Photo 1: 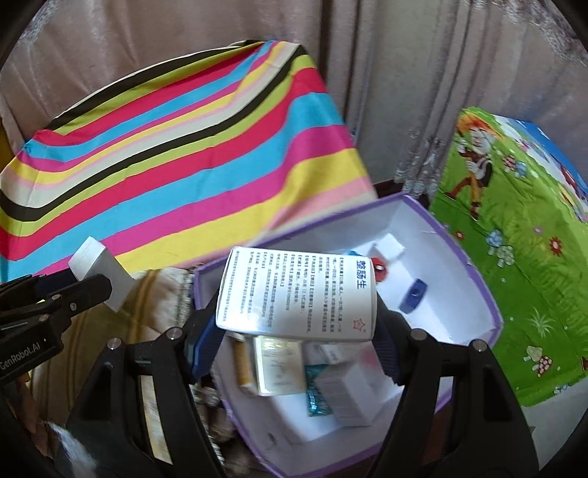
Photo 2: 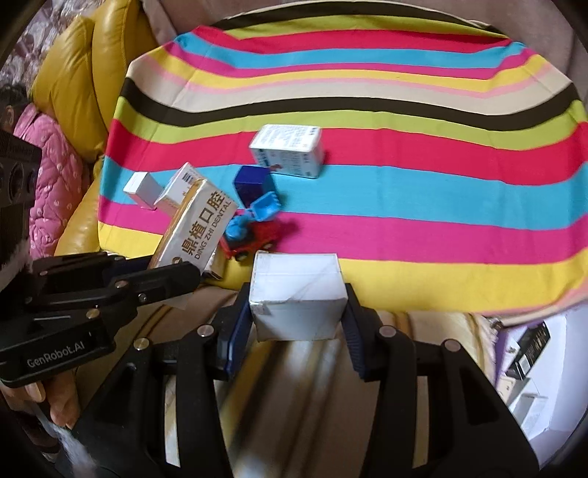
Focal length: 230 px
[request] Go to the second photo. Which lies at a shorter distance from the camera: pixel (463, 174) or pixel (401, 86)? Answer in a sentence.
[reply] Pixel (463, 174) is nearer.
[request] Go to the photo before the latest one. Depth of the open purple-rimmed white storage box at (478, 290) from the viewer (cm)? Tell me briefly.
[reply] 21.4 cm from the camera.
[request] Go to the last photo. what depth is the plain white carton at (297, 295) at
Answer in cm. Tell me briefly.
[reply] Looks like 9.3 cm.
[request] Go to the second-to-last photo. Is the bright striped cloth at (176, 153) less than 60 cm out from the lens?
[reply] Yes
